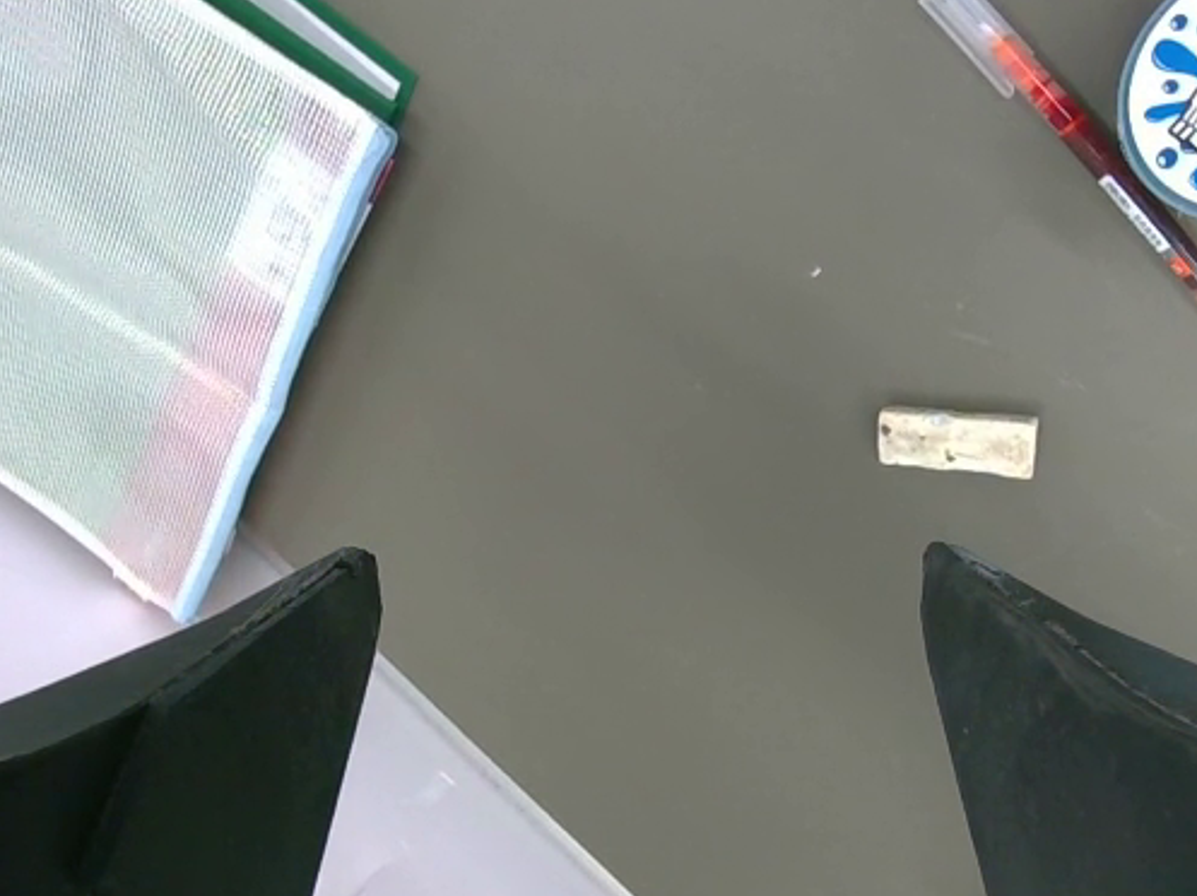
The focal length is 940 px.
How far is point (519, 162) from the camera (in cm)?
39.6
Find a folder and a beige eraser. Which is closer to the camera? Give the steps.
Folder: at (126, 138), depth ≈ 41.9 cm
Beige eraser: at (928, 439), depth ≈ 33.8 cm
Depths: 33.8 < 41.9
Closer to the camera: beige eraser
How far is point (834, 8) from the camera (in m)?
0.322
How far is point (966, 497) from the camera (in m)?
0.349
